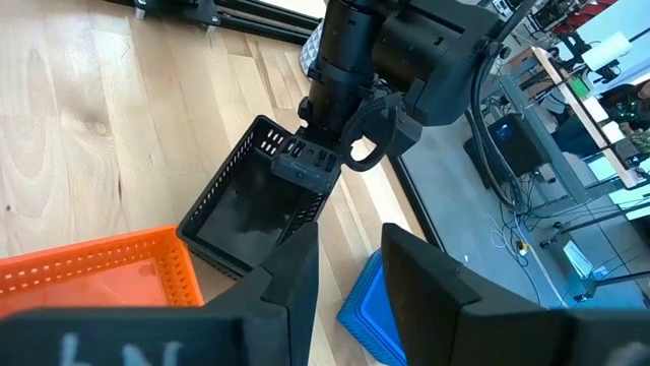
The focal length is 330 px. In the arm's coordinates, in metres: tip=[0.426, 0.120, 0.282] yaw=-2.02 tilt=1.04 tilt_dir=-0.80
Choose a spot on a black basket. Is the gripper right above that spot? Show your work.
Black basket: pixel (249, 207)
Where the gripper would land: (179, 345)
Error right in the picture ≈ 0.040 m
Error up in the picture ≈ 0.151 m
Picture right, in the arm's axes = (cos(yaw), sin(yaw)) = (cos(-2.02), sin(-2.02)) = (-0.434, -0.901)
Picture up, in the arm's axes = (-sin(yaw), cos(yaw)) = (0.901, -0.434)
Move = error right × picture right + error up × picture up = 0.040 × (-0.434, -0.901) + 0.151 × (0.901, -0.434) = (0.119, -0.102) m
Target = tip + move = (0.426, 0.120) + (0.119, -0.102) = (0.545, 0.018) m
Length of the move = √(0.119² + (-0.102)²) = 0.157 m
Lined up (within 0.02 m)? 0.157 ≥ 0.02, so no
